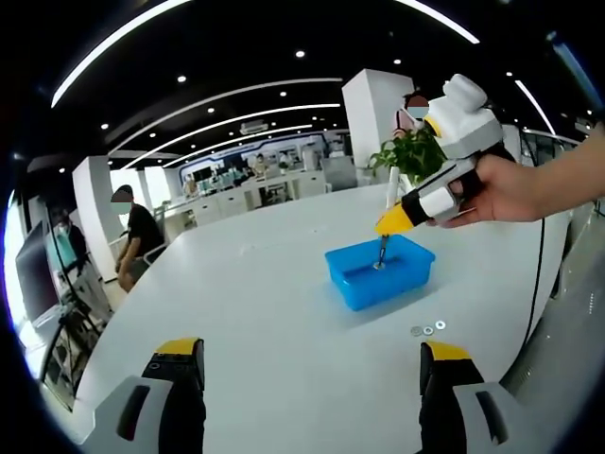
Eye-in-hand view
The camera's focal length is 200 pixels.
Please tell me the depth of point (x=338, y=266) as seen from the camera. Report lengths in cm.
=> about 38.1 cm
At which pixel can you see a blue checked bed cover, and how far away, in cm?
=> I can't tell, because I don't see any blue checked bed cover.
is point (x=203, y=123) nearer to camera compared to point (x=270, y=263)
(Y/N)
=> N
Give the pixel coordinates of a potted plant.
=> (x=416, y=150)
